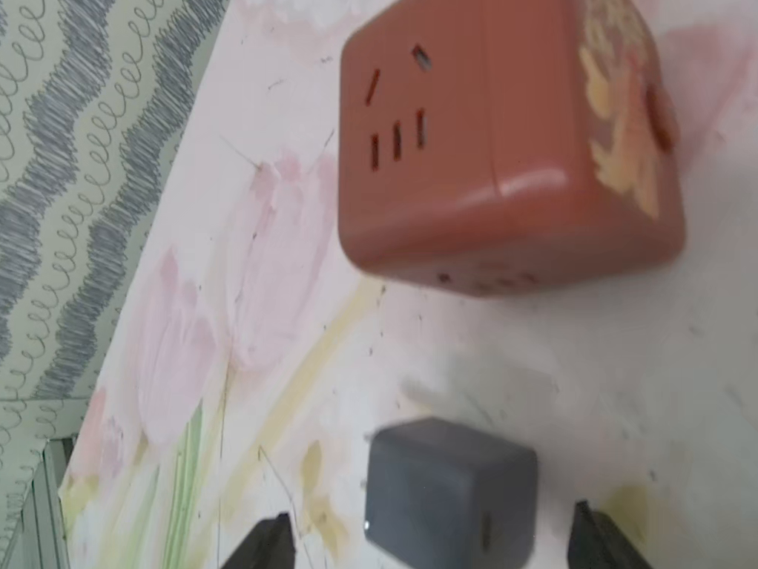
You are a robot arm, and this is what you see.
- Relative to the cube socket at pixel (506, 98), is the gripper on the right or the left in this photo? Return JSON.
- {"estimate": "left"}
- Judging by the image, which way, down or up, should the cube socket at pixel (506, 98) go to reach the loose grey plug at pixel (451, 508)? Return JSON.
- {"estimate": "down"}
